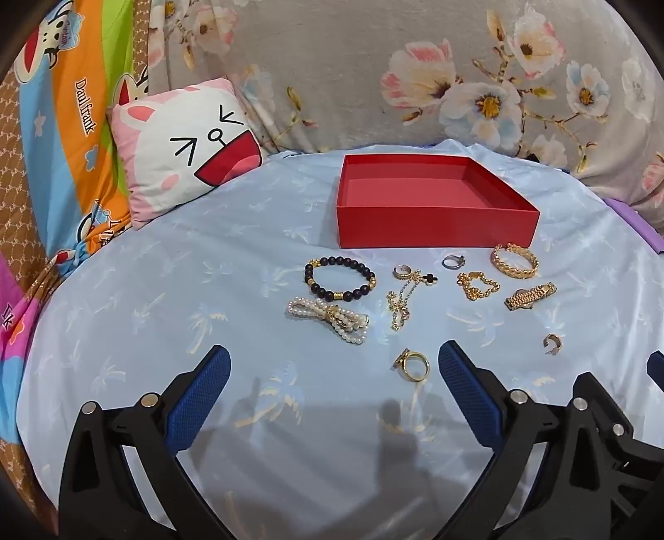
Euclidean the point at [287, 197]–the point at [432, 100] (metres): 0.415
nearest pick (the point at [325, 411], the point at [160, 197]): point at [325, 411]
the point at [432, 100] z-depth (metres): 0.468
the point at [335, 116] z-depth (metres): 0.555
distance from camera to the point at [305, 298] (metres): 0.218
